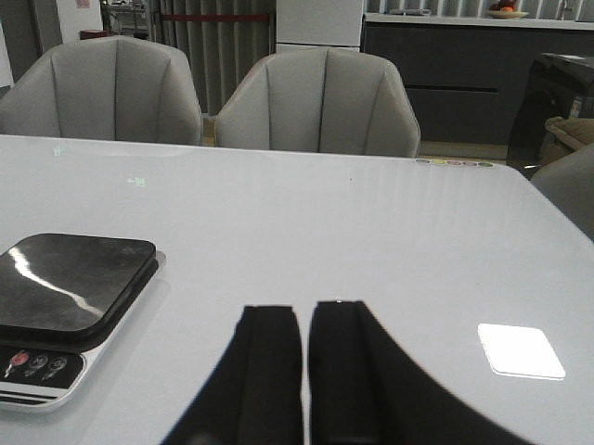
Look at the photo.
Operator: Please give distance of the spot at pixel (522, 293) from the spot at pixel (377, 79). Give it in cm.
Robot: ~73.6 cm
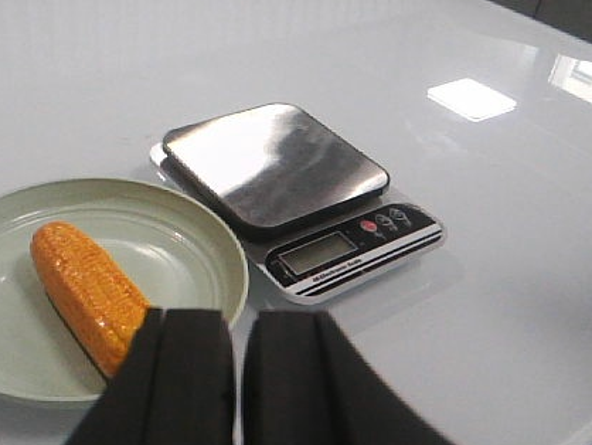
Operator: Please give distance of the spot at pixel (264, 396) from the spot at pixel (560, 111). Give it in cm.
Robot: ~71.9 cm
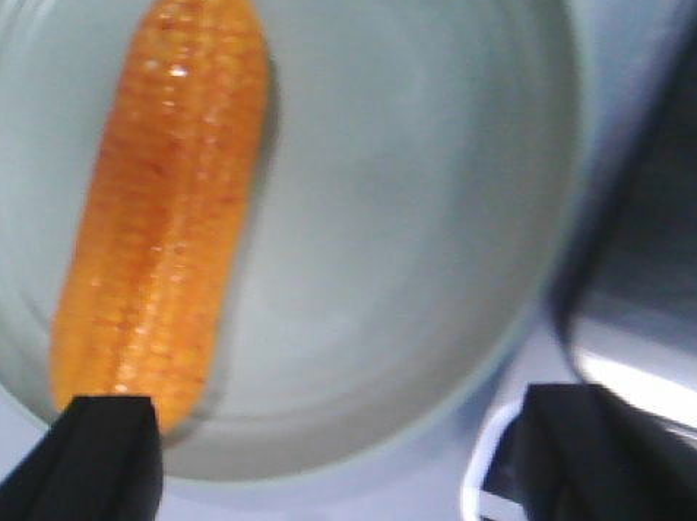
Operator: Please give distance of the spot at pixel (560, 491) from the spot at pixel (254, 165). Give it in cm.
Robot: ~14.4 cm
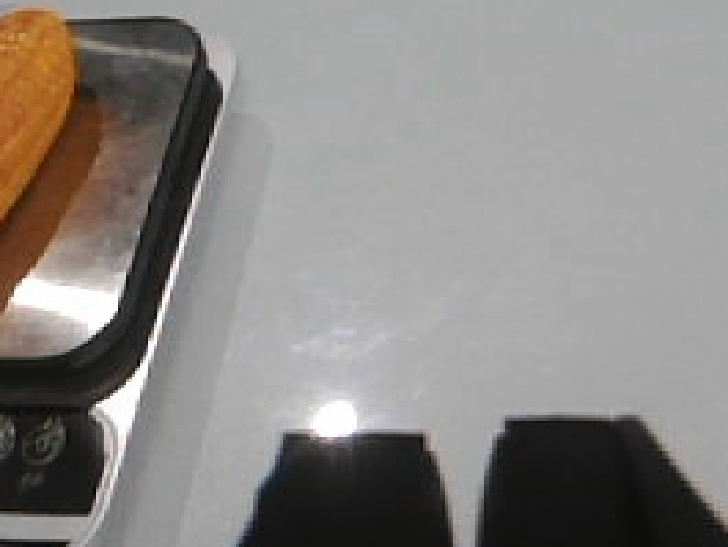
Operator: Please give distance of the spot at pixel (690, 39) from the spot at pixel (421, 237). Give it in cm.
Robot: ~12.1 cm
